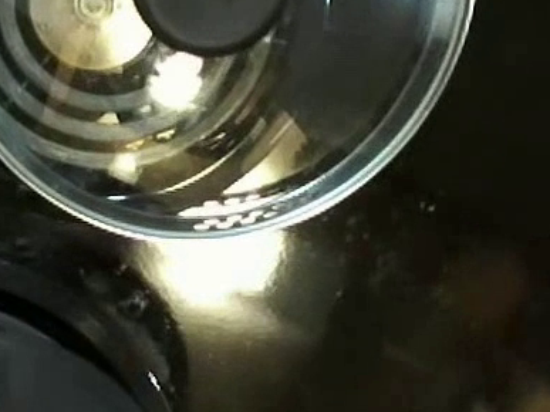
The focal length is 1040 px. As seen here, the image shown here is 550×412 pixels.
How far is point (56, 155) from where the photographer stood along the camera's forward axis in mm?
433

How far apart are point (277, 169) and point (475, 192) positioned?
8.6 cm

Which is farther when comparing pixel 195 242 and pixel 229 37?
pixel 195 242

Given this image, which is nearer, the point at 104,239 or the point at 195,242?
the point at 195,242

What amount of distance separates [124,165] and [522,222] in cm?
17.2

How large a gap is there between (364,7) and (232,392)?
0.586 ft

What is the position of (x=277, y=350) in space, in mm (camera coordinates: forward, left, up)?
(475, -1, -65)

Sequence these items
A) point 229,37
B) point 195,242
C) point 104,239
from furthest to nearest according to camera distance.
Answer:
1. point 104,239
2. point 195,242
3. point 229,37

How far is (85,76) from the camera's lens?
432 mm

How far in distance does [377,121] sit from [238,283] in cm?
9.4

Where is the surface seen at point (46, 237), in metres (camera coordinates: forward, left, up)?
(0.454, 0.101, -0.014)

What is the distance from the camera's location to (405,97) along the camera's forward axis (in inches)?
16.92

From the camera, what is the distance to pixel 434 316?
18.76 inches

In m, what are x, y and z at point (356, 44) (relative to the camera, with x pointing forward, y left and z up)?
(0.435, -0.031, 0.064)

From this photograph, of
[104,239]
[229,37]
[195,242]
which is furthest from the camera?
[104,239]

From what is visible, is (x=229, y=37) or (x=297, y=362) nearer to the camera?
(x=229, y=37)

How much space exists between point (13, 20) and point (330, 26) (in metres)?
0.128

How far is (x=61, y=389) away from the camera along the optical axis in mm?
394

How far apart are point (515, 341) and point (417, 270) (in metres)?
0.055

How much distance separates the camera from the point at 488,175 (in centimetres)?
46.4

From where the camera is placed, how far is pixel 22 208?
1.474ft

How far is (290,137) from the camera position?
0.444 m

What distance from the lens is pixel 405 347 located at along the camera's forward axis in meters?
0.479
